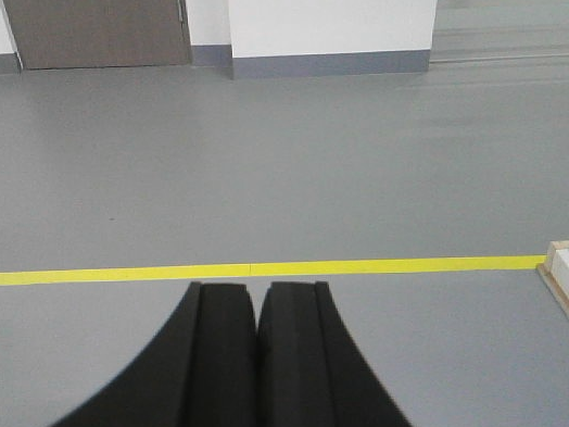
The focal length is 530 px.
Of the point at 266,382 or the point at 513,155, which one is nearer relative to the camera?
the point at 266,382

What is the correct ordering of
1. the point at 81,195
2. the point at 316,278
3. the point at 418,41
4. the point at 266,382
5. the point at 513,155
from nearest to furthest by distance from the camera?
the point at 266,382 → the point at 316,278 → the point at 81,195 → the point at 513,155 → the point at 418,41

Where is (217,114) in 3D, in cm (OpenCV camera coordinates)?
(-28.5, -42.1, 225.6)

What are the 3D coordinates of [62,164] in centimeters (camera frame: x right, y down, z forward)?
(-82.0, -18.0, 195.0)

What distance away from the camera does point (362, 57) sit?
2.535 meters

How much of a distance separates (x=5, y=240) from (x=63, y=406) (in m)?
0.680

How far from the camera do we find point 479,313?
51.44 inches

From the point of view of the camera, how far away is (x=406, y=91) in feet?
7.814

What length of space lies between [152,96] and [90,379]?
1563 mm

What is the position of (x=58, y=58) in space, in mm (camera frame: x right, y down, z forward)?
(-1182, -811, 2731)

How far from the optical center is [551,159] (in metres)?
1.873

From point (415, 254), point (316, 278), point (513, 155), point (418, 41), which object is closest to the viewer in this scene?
point (316, 278)

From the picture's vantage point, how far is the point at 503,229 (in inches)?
61.63

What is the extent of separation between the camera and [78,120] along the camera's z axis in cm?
226.4

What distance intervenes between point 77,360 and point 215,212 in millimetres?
614

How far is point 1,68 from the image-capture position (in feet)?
8.970

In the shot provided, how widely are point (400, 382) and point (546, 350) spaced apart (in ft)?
1.104

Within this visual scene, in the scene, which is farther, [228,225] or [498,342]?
[228,225]

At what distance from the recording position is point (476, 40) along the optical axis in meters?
2.649

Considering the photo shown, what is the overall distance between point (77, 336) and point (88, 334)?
0.025 metres

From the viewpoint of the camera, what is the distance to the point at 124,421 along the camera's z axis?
85mm

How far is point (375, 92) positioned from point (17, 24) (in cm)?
181.2

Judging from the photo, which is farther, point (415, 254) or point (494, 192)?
point (494, 192)
